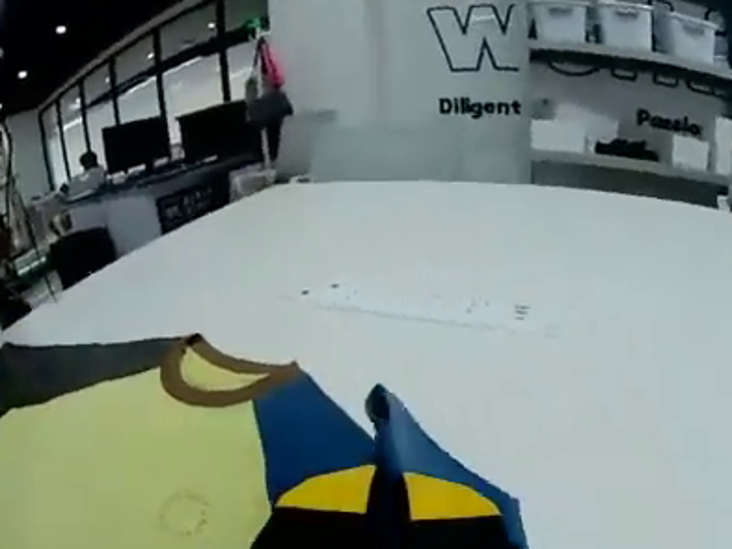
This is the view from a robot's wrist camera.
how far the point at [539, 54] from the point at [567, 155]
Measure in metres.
0.82
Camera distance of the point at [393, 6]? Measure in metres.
2.18
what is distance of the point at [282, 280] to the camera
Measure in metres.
0.48
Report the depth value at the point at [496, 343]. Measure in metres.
0.31
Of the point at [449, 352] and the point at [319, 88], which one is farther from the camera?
point at [319, 88]
